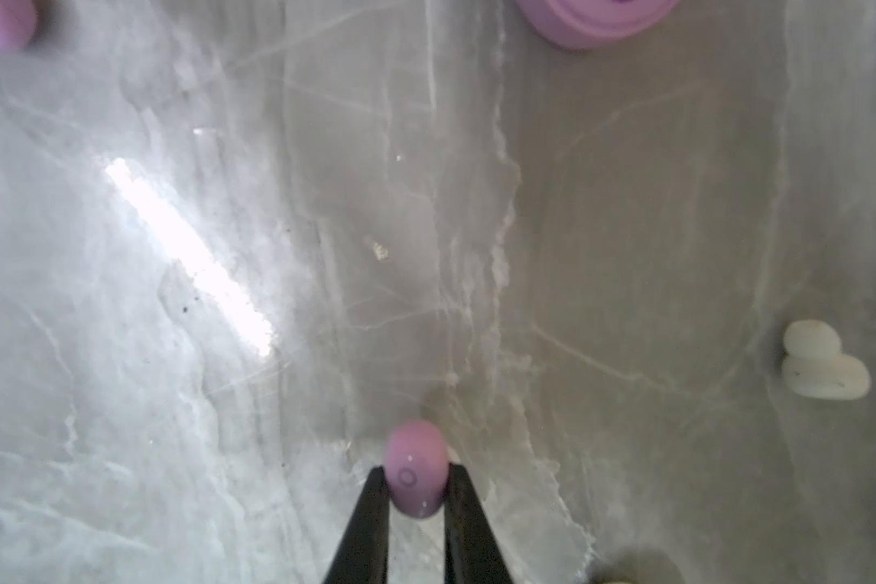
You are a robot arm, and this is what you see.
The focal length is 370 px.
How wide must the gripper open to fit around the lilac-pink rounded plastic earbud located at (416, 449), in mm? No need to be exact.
Close to 15 millimetres.
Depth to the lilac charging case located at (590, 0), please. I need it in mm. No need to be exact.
That's 73 millimetres.
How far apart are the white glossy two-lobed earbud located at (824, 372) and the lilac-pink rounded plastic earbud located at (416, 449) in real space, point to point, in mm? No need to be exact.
Roughly 126 millimetres.
